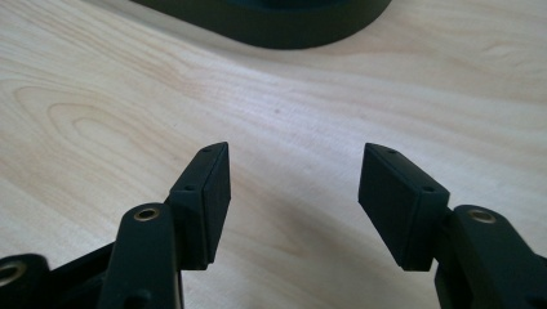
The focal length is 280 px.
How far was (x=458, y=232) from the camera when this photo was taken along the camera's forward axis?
0.065m

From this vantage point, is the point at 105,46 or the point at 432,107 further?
the point at 105,46

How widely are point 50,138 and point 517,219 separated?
252mm

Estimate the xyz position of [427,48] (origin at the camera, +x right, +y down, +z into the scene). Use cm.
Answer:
(9.3, -6.4, 16.7)

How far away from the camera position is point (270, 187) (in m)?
0.145

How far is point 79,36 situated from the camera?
19.0 cm

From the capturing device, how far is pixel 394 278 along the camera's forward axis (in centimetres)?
12.7

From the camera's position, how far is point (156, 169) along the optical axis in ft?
0.501

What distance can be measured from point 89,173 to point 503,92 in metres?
0.234

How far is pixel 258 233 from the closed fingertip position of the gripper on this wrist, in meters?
0.044

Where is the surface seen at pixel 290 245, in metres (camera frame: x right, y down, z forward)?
(0.009, 0.044, 0.135)

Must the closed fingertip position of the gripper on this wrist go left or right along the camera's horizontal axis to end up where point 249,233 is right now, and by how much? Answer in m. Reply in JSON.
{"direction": "left", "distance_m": 0.020}

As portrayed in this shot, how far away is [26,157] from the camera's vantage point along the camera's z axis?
0.161m

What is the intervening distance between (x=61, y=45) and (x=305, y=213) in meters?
0.196

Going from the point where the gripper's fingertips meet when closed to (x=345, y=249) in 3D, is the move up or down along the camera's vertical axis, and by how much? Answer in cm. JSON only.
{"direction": "down", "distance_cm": 3.8}

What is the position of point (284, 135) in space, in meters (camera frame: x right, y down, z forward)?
(0.006, -0.010, 0.154)

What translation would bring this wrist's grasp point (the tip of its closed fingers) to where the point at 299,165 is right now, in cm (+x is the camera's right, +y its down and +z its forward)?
(0.5, -0.1, 3.5)

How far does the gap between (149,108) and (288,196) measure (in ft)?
0.320

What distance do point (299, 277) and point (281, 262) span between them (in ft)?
0.035

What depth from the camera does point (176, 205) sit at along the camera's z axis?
0.072m

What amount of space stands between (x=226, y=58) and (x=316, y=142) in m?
0.078

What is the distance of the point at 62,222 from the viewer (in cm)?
14.6

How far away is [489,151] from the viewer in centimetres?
14.3

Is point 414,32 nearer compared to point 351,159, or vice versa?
point 351,159

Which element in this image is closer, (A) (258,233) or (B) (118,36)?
(A) (258,233)
